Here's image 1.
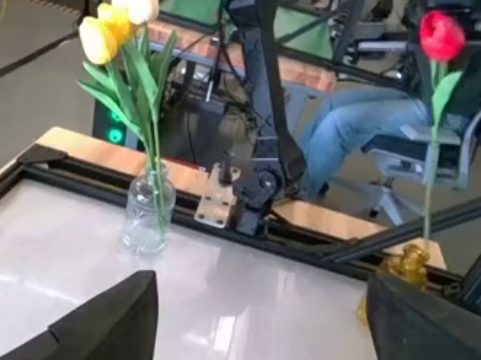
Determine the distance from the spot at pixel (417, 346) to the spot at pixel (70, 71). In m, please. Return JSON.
{"result_m": 3.62}
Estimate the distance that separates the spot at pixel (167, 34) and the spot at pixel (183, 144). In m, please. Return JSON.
{"result_m": 0.73}
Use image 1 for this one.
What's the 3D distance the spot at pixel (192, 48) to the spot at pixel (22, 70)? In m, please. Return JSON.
{"result_m": 2.02}
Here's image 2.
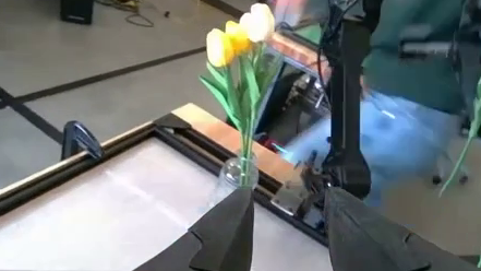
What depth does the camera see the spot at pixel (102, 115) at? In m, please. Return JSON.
{"result_m": 2.26}
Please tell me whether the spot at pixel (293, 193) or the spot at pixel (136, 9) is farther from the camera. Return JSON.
{"result": "spot at pixel (136, 9)"}
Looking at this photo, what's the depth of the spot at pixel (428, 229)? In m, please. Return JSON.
{"result_m": 2.26}
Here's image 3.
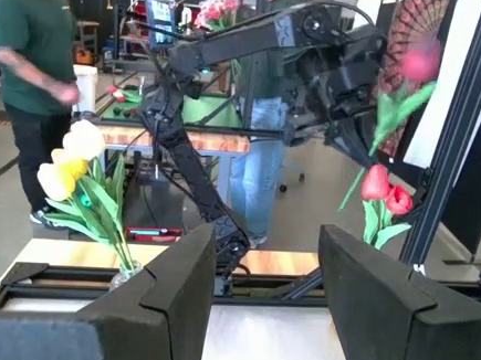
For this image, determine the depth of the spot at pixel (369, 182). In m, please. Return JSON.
{"result_m": 0.50}
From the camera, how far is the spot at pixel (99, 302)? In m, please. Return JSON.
{"result_m": 0.06}
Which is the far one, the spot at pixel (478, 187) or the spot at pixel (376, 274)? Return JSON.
{"result": "spot at pixel (478, 187)"}
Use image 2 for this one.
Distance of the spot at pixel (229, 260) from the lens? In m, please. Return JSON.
{"result_m": 0.06}
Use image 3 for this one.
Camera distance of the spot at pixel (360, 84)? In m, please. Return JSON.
{"result_m": 0.47}
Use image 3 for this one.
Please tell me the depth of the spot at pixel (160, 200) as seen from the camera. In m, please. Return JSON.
{"result_m": 2.41}
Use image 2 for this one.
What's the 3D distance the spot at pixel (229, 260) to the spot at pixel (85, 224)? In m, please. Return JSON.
{"result_m": 0.53}
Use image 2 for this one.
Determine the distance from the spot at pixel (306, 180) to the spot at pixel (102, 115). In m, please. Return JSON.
{"result_m": 1.82}
